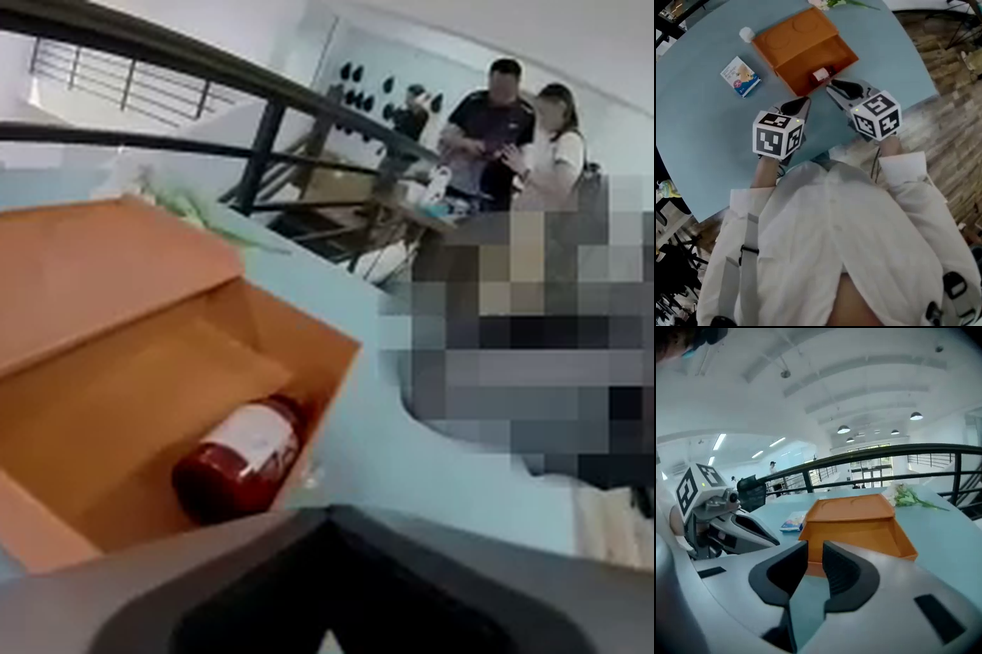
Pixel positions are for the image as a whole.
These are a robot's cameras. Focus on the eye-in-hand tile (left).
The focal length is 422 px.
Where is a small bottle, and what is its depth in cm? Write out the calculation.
Location: (241, 458)
Edge pixels: (211, 431), (276, 495)
Size in pixels = √((276 − 211)² + (495 − 431)²) = 91 px
True size ≈ 4.4 cm
Depth = focal length × true size / size in pixels = 422 × 4.4 / 91 = 20.4 cm
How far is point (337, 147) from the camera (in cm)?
448.5
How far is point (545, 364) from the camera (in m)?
0.111
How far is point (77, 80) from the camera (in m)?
4.535
